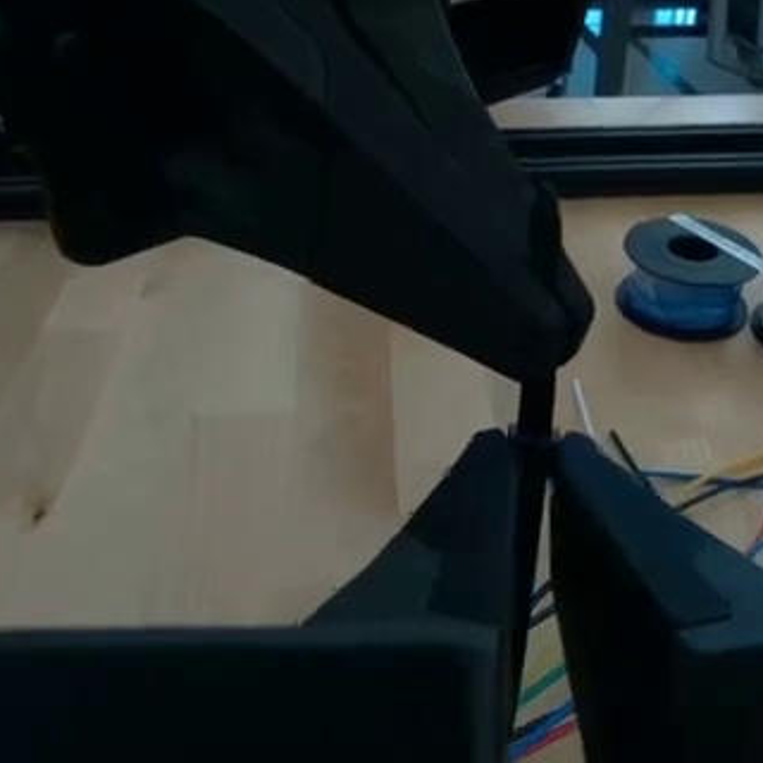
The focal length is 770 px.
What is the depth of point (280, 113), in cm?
10.0
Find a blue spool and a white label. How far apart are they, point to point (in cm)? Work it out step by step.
Blue spool: at (680, 301), depth ≈ 37.5 cm
White label: at (685, 222), depth ≈ 40.2 cm
Difference across the image ≈ 4.4 cm
Depth difference = 40.2 - 37.5 = 2.7 cm
Total distance = √(difference across the image² + depth difference²) = √(4.4² + 2.7²) = 5.2 cm
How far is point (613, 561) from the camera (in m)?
0.070
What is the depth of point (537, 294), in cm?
10.9
